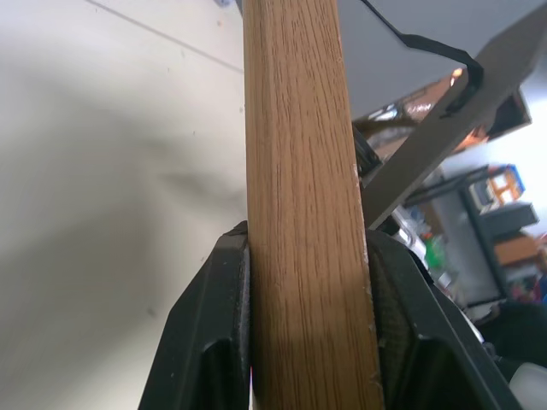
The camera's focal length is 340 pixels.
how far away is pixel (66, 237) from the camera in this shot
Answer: 16.8 centimetres
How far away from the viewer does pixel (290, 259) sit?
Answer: 7.3 centimetres
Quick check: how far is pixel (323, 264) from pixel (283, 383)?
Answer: 2.5 centimetres
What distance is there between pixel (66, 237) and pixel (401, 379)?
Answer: 16.8 centimetres
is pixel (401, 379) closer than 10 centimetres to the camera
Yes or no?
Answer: Yes
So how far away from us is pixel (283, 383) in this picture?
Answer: 6.6 centimetres
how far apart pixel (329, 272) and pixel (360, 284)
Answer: 0.7 centimetres
